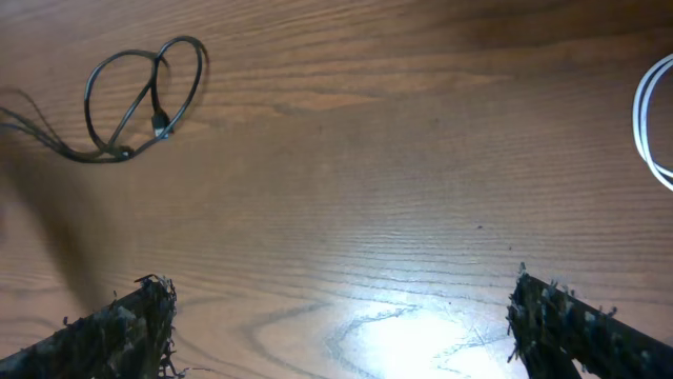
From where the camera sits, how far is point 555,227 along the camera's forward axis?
0.816 feet

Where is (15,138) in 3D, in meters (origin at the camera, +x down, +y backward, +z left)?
(-0.072, -0.497, 0.467)

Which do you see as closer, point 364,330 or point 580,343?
point 580,343

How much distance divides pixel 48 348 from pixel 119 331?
1.4cm

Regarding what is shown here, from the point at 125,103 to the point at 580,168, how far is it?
470 mm

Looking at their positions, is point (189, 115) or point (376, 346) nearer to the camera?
point (376, 346)

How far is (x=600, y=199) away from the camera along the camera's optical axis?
0.781 ft

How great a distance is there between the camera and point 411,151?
28.6 centimetres

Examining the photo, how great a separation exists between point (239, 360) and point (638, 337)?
1.206 feet

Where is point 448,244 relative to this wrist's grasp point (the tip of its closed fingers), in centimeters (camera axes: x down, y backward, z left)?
(1.1, -18.2, -9.4)

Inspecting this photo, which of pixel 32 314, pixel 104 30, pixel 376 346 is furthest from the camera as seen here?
pixel 32 314

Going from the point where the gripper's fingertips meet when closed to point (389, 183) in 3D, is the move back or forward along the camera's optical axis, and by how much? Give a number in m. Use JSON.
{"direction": "forward", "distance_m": 0.199}

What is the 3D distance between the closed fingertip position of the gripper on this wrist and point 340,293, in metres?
0.227

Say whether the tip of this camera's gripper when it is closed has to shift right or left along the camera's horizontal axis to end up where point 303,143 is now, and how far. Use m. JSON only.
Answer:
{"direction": "left", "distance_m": 0.028}

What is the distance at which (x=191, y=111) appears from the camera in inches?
14.68

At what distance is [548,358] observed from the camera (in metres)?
0.082

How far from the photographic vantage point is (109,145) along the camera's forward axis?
422 mm

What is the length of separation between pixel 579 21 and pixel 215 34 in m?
0.326

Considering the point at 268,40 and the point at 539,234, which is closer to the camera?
the point at 539,234

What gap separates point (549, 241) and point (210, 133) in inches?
12.87

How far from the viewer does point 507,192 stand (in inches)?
10.24

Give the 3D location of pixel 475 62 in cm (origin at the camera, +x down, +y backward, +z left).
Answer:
(-9.8, -26.6, -11.2)

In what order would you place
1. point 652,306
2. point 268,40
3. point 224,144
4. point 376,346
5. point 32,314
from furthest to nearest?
1. point 32,314
2. point 224,144
3. point 268,40
4. point 376,346
5. point 652,306

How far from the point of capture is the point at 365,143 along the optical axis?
0.301 meters

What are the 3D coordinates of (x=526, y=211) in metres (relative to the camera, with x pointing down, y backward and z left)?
(0.018, -0.256, -0.145)

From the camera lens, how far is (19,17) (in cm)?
48.6

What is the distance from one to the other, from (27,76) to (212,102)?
0.338 metres
